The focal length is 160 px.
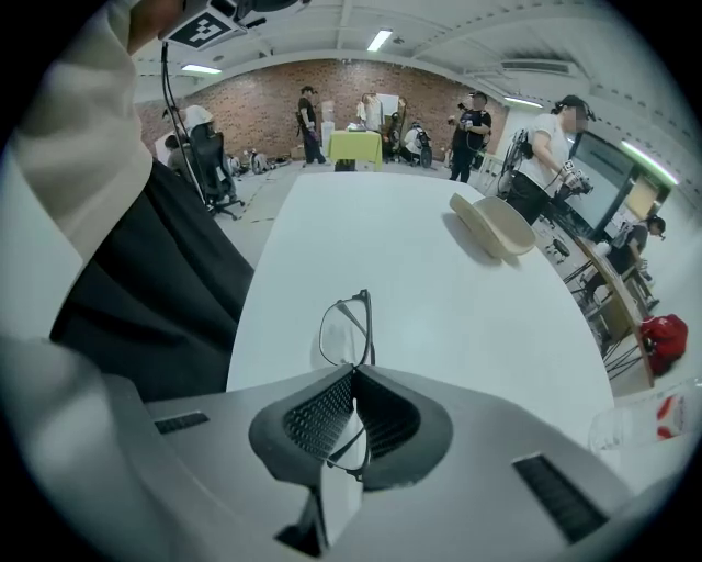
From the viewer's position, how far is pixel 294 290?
0.196 m

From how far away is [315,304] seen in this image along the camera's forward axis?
18.6cm

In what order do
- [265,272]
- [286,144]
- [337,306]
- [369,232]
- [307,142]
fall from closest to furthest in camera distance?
[337,306]
[265,272]
[369,232]
[307,142]
[286,144]

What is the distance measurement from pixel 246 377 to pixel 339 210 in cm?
30.9

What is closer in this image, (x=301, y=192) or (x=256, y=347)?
(x=256, y=347)

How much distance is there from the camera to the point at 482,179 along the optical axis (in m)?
3.193

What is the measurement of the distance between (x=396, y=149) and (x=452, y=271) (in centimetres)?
451.5

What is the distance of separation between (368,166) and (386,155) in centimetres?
134.2

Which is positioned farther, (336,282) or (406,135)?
(406,135)

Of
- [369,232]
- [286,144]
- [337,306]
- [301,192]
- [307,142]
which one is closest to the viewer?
[337,306]

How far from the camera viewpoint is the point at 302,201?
33.5 centimetres

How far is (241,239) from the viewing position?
4.963 ft

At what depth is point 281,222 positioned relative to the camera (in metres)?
0.284

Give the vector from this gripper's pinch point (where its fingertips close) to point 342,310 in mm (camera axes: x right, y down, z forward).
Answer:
(-6, -24, 75)

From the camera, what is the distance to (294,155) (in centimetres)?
333.0

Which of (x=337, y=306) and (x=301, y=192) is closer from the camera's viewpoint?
(x=337, y=306)

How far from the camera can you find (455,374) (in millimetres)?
139

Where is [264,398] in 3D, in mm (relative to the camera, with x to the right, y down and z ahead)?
(-43, 55, 64)

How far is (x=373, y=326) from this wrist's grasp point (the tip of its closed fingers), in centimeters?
7.1

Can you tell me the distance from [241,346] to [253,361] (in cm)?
2.4

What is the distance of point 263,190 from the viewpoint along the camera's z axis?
228.1 centimetres

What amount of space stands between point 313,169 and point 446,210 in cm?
341.9

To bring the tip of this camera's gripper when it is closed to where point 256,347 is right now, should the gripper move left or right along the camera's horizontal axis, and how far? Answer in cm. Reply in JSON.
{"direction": "left", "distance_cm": 9.6}

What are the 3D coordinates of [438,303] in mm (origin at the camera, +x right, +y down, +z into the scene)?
(102, 23, 189)

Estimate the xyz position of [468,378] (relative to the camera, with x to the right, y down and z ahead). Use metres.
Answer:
(0.116, 0.096, 0.136)

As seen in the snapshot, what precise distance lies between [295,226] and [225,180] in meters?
2.234

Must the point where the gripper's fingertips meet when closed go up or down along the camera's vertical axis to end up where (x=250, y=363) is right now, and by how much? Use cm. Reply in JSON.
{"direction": "down", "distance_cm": 2.7}
